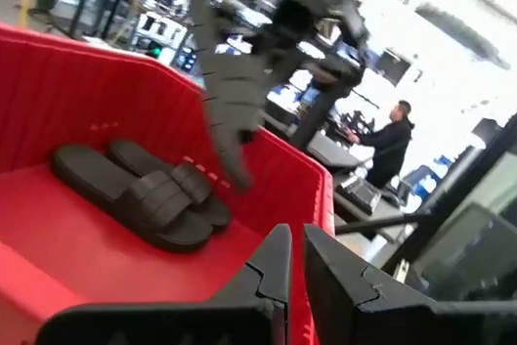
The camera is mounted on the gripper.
the black slide at (146, 201) left/right of gripper: Left.
TCP to the black slide at (146, 201) along tool axis: 12 inches.
